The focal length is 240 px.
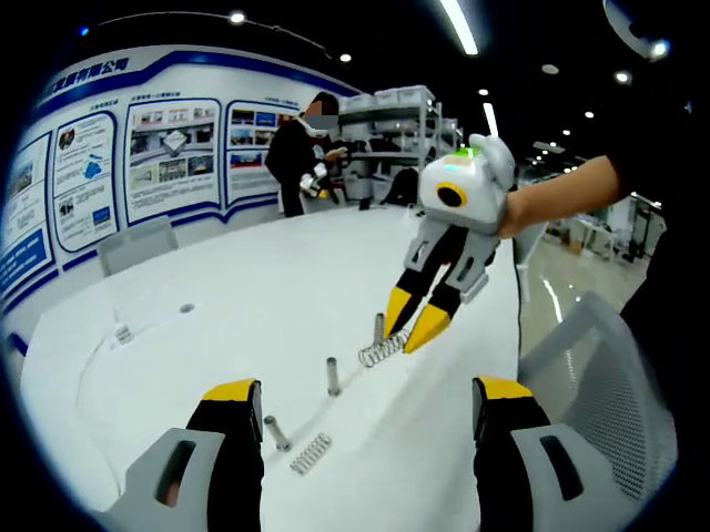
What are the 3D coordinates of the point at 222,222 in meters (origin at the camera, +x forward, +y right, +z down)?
(2.004, -1.395, -0.491)

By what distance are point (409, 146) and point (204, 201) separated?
6.695 feet

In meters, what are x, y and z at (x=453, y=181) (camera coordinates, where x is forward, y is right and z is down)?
(0.165, 0.071, -0.071)

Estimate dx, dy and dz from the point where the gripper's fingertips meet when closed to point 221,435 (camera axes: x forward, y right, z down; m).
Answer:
(-0.062, -0.051, -0.004)

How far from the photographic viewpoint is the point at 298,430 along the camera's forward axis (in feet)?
0.69

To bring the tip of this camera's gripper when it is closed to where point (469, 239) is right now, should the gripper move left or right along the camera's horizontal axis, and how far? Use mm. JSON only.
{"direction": "right", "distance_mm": 95}

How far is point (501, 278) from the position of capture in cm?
59.1

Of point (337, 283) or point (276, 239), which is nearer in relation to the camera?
point (337, 283)

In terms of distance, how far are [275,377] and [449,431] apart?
0.23m

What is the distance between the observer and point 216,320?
1.258 feet

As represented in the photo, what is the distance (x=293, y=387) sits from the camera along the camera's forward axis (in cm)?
27.0

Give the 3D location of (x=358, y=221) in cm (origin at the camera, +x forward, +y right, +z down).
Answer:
(123.6, -2.0, -26.9)

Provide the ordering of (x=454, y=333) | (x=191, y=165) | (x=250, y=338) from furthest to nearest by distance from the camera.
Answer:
(x=191, y=165) → (x=454, y=333) → (x=250, y=338)

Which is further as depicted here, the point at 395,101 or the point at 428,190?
the point at 395,101

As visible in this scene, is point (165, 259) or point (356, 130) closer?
point (165, 259)

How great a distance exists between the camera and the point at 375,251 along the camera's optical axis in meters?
0.78

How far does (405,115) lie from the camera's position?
2.26 metres

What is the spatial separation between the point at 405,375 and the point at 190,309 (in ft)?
1.48

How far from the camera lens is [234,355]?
12.22 inches

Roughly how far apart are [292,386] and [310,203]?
1.36m

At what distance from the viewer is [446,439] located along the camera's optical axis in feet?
0.66

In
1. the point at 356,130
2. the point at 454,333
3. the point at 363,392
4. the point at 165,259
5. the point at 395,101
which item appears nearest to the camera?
the point at 363,392

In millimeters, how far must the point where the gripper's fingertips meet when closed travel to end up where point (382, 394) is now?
182

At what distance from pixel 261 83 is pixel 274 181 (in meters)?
1.19

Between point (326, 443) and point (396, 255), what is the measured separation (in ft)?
2.00

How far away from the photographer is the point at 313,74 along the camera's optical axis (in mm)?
2190

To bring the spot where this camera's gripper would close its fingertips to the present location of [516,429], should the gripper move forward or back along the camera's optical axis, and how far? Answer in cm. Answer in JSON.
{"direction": "back", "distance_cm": 6.2}
